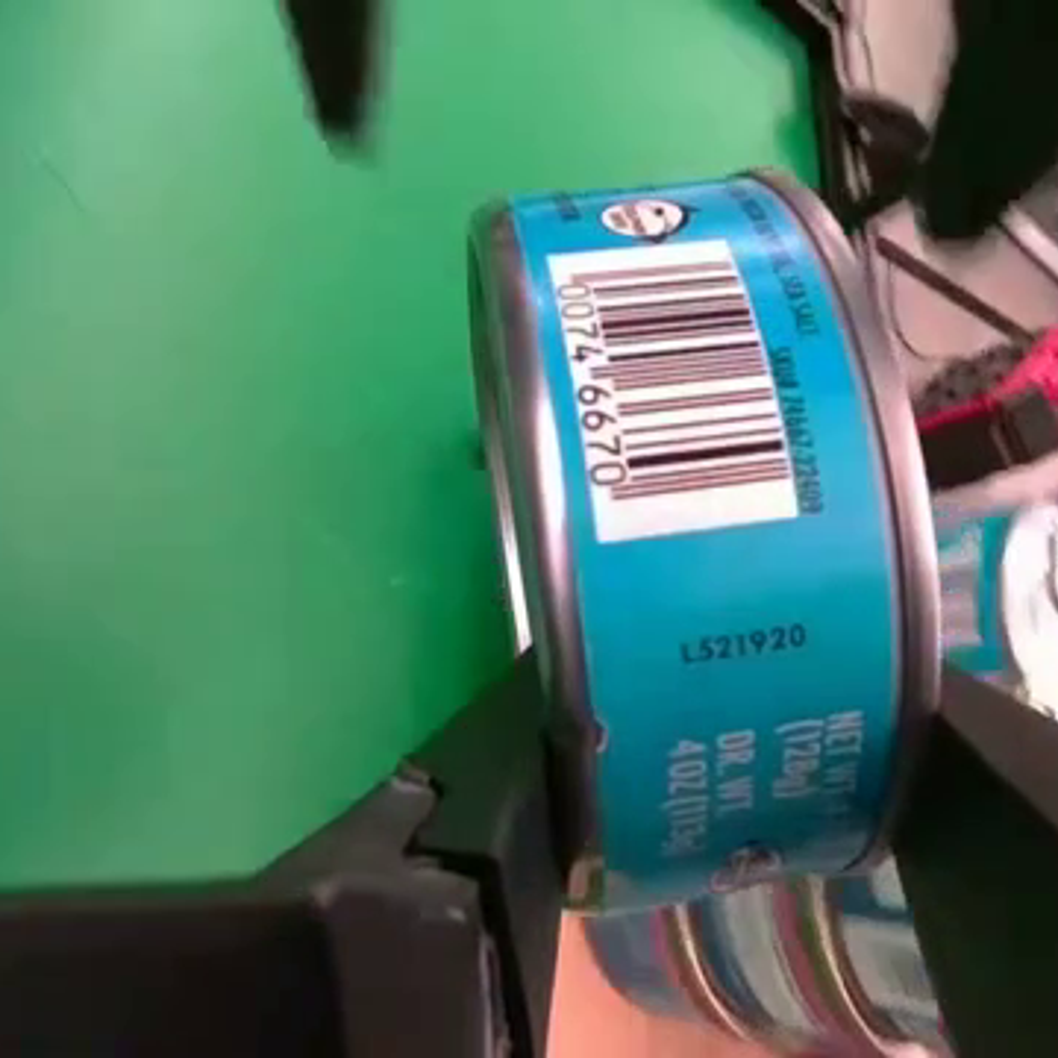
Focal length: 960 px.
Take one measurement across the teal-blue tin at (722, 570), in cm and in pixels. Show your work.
Actual span: about 6.8 cm
Edge pixels: (655, 188), (776, 877)
Span in pixels = sqrt((776 - 655)^2 + (877 - 188)^2) = 700 px
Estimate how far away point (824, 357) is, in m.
0.085
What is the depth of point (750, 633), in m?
0.080
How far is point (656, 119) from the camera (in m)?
0.460
